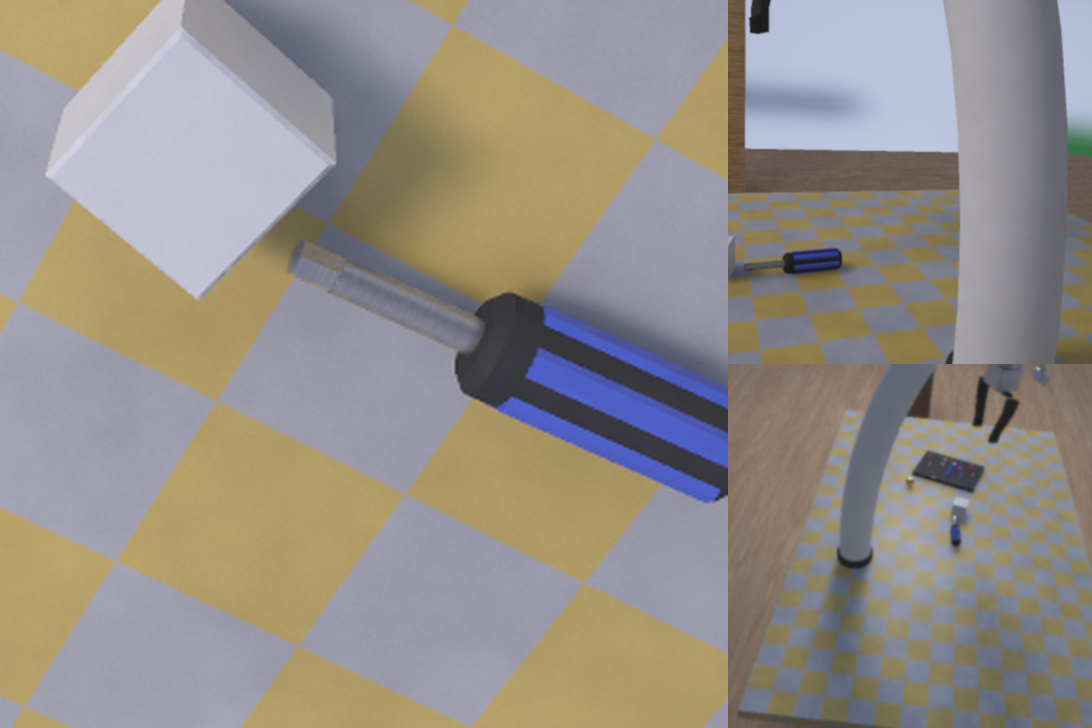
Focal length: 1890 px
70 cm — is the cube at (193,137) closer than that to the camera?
Yes.
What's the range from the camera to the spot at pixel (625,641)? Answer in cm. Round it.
Approximately 47 cm.
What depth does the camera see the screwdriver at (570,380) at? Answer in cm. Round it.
Approximately 40 cm.
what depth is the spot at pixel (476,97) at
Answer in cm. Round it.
Approximately 40 cm.
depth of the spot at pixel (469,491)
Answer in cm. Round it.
Approximately 44 cm.
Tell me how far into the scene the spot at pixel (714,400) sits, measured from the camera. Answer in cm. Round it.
Approximately 42 cm.
